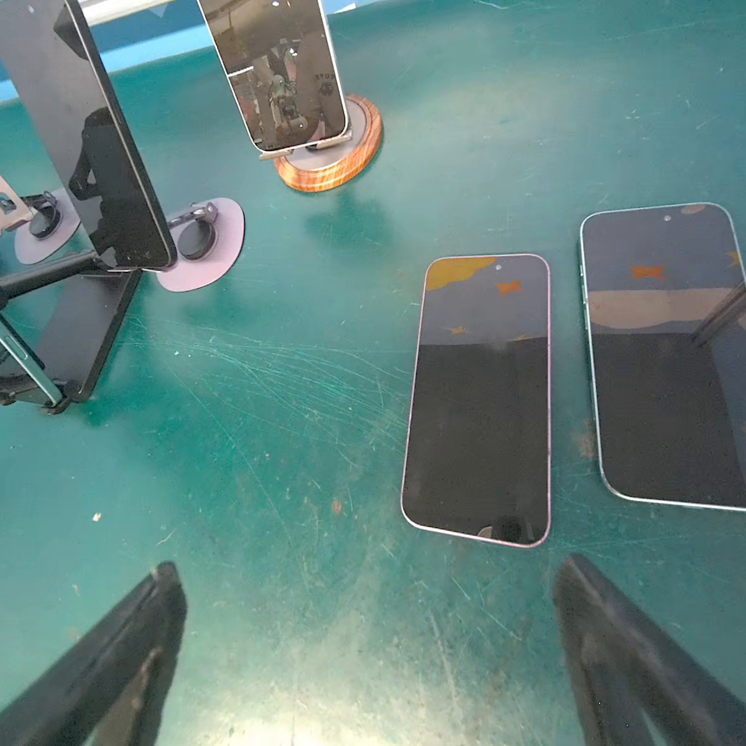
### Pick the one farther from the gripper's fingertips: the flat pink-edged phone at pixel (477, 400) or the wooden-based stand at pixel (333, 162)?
The wooden-based stand.

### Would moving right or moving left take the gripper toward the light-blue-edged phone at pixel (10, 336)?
Left.

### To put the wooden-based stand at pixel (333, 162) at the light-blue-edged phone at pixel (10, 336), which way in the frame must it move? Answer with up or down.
Down.

